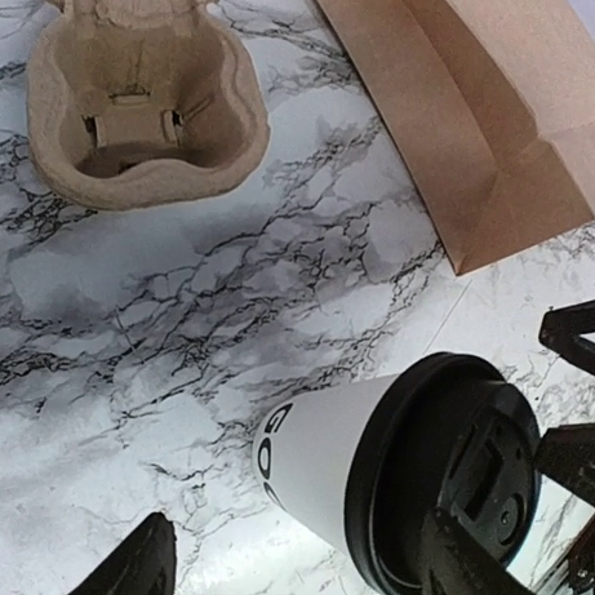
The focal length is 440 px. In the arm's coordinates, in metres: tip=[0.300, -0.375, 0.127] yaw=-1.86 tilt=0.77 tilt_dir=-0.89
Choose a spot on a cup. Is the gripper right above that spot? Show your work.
Cup: at (360, 458)
Where the gripper would land: (179, 458)
Offset right in the picture ≈ 0.027 m
Offset up in the picture ≈ 0.014 m
Picture right, in the arm's axes = (cos(yaw), sin(yaw)) = (cos(-1.86), sin(-1.86)) = (-0.285, -0.958)
Picture up, in the arm's axes = (-sin(yaw), cos(yaw)) = (0.958, -0.285)
Move = offset right × picture right + offset up × picture up = 0.027 × (-0.285, -0.958) + 0.014 × (0.958, -0.285) = (0.006, -0.030) m
New position = tip + move = (0.300, -0.375) + (0.006, -0.030) = (0.306, -0.405) m
Distance to move = √(0.006² + (-0.030)²) = 0.031 m
Lined up (within 0.02 m)? 0.031 ≥ 0.02, so no
